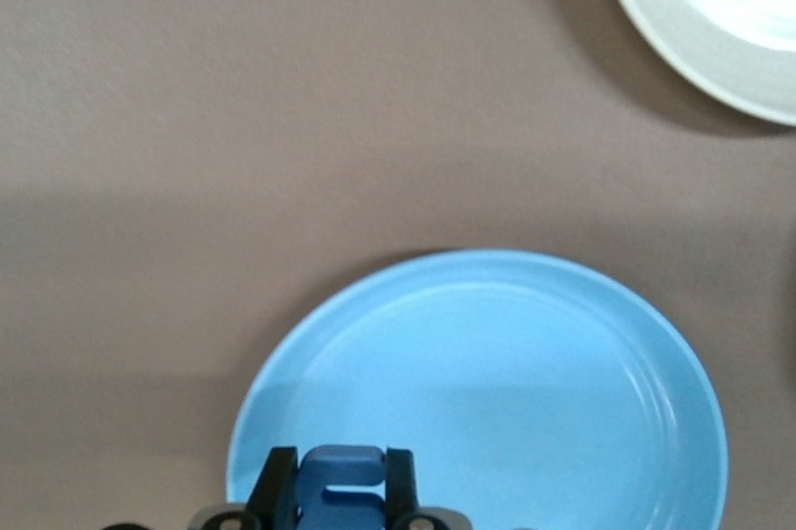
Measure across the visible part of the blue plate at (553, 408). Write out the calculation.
Real size ≈ 18.1 cm
Edge pixels: (277, 348), (726, 466)
Size in pixels = √((726 - 277)² + (466 - 348)²) = 464 px
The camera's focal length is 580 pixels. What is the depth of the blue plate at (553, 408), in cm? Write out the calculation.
Distance = focal length · real size / size in pixels = 580 · 18.1 / 464 = 22.6 cm
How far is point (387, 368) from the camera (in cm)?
23.8
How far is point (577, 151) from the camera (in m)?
0.23
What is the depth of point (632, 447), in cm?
24.5
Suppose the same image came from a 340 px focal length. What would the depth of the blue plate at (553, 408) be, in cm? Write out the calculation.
Distance = focal length · real size / size in pixels = 340 · 18.1 / 464 = 13.3 cm
